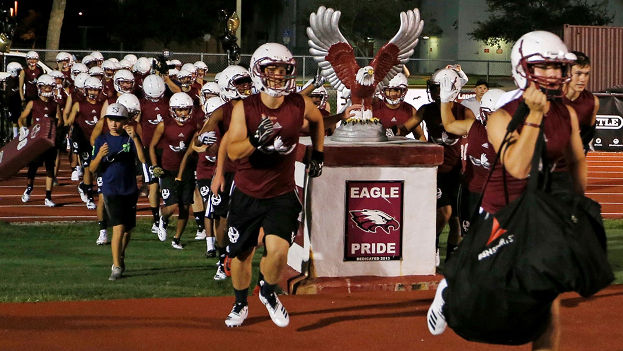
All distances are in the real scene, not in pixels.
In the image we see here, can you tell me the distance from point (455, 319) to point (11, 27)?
1657 cm

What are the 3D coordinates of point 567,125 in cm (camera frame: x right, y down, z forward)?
(131, -26, 459)

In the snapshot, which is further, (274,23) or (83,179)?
(274,23)

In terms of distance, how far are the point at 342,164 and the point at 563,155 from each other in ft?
10.3

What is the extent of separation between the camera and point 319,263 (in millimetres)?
7676

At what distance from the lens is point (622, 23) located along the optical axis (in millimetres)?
45594

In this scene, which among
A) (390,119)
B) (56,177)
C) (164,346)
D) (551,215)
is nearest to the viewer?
(551,215)

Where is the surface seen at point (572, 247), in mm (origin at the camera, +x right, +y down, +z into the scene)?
(1163, 322, 3994)

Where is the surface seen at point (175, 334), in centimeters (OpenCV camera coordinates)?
(-93, 108, 611)

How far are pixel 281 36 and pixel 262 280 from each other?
51.5 meters

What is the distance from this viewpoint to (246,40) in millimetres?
55094

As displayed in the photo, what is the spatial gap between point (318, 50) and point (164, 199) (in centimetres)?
301

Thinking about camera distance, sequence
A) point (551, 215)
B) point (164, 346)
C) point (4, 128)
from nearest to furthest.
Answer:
point (551, 215) < point (164, 346) < point (4, 128)

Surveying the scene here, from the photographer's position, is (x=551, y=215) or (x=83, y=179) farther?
(x=83, y=179)

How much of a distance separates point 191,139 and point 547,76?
6.37 metres

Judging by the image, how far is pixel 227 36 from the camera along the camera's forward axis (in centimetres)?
1855

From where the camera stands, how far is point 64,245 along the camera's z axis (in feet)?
35.0

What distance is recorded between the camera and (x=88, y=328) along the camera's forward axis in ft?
20.4

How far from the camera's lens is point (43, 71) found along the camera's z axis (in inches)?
789

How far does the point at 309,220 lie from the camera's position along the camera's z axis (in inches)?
302

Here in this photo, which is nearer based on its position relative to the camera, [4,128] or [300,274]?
[300,274]

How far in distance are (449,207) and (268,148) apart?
3.43 metres

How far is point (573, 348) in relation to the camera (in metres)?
5.89
